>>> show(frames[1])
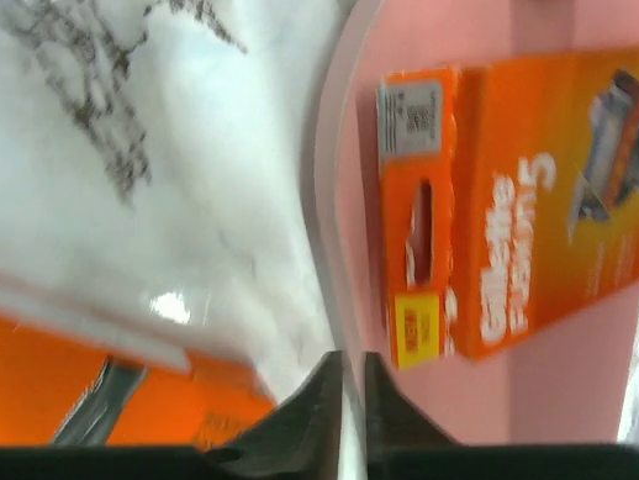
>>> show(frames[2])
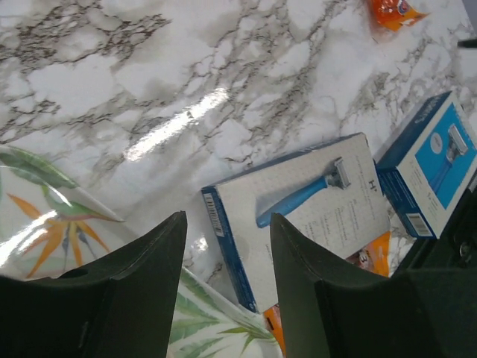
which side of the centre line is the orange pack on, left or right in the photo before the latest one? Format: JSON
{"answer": "right"}

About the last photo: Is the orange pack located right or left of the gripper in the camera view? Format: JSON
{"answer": "right"}

